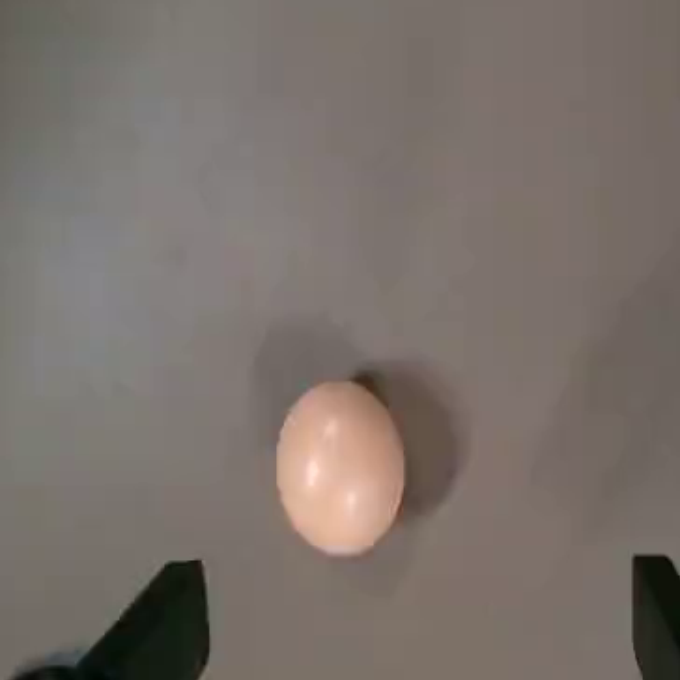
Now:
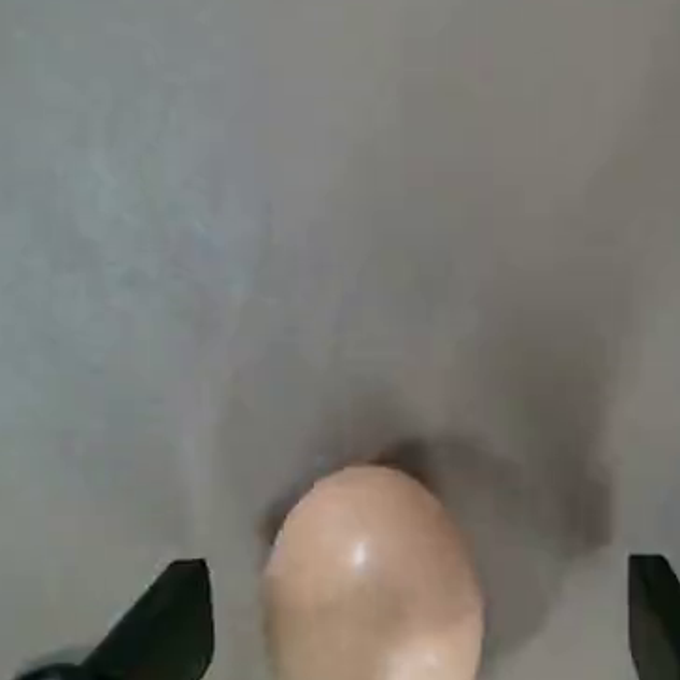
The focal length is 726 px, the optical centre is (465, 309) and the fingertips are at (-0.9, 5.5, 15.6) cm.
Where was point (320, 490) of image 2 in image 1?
[311, 393]
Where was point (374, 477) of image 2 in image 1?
[342, 384]
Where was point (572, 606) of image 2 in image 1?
[472, 479]
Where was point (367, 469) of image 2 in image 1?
[339, 380]
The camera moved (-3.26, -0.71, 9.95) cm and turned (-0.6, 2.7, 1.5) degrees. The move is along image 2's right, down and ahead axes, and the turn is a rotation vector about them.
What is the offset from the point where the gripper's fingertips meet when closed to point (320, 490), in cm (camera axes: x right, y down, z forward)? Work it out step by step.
Same point in image 1: (311, 393)
Lens distortion: small
Without the rotation = (311, 393) rotated by (0.6, -2.7, -1.5) degrees = (277, 391)
Shift in y = 391 − 490 = -99 px
Pixels from centre = 391 − 309 = 82 px
Depth = (focal length × move down − pixels from centre × move ahead) ÷ shift = (726 × (-0.71) − 82 × 9.95) ÷ (-99) = (-515.46 − 815.9) ÷ (-99) = -1331.36 ÷ (-99) = 13.4 cm
Right of the camera = (x − centre x) × depth ÷ focal length = (320 − 465) × 13.4 ÷ 726 = -2.7 cm
Down from the camera = (y − centre y) × depth ÷ focal length = (490 − 309) × 13.4 ÷ 726 = 3.3 cm
Offset = (right, down, depth) − fingertips = (-2.7, 3.3, 13.4) − (-0.9, 5.5, 15.6) = (-1.8, -2.2, -2.2) cm
Between the fingers? no
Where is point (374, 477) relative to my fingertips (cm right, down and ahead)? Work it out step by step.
Same point in image 1: (342, 384)
Lens distortion: small
Without the rotation = (342, 384) rotated by (0.6, -2.7, -1.5) degrees = (309, 381)
Shift in y = 381 − 477 = -96 px
Pixels from centre = 381 − 309 = 72 px
Depth = (focal length × move down − pixels from centre × move ahead) ÷ shift = (726 × (-0.71) − 72 × 9.95) ÷ (-96) = (-515.46 − 716.4) ÷ (-96) = -1231.86 ÷ (-96) = 12.8 cm
Right of the camera = (x − centre x) × depth ÷ focal length = (374 − 465) × 12.8 ÷ 726 = -1.6 cm
Down from the camera = (y − centre y) × depth ÷ focal length = (477 − 309) × 12.8 ÷ 726 = 3.0 cm
Offset = (right, down, depth) − fingertips = (-1.6, 3.0, 12.8) − (-0.9, 5.5, 15.6) = (-0.7, -2.5, -2.8) cm
Between the fingers? no
